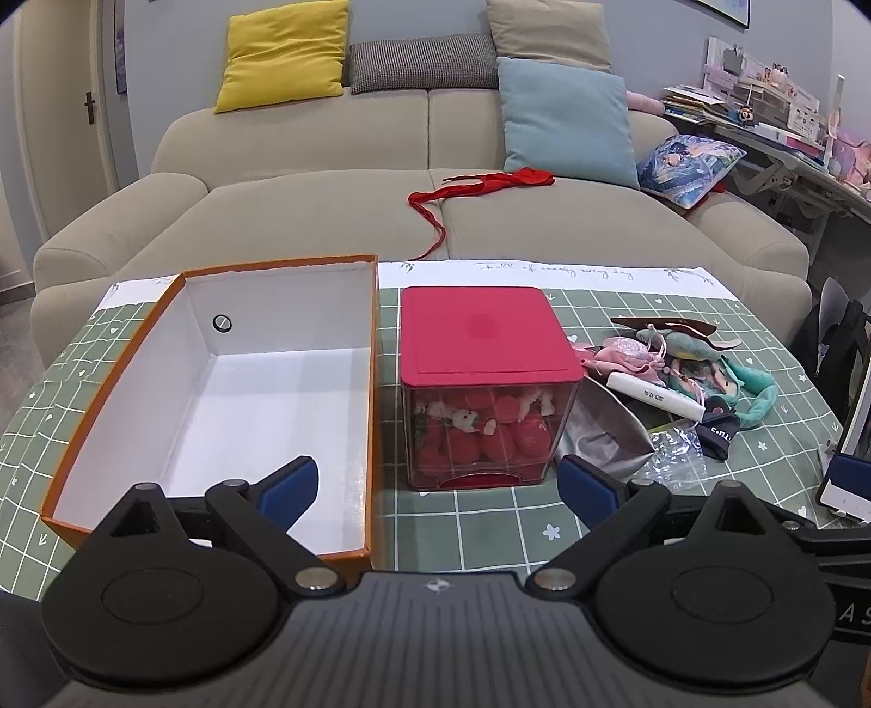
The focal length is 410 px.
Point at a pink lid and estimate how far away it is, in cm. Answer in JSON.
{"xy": [458, 335], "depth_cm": 27.8}
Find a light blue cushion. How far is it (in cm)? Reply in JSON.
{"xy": [564, 116], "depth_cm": 101.3}
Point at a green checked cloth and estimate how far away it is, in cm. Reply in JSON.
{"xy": [482, 529], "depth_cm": 29.0}
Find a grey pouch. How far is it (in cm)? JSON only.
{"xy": [603, 431], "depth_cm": 33.5}
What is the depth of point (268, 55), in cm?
95.8
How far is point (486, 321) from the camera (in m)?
0.292
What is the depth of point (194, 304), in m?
0.378
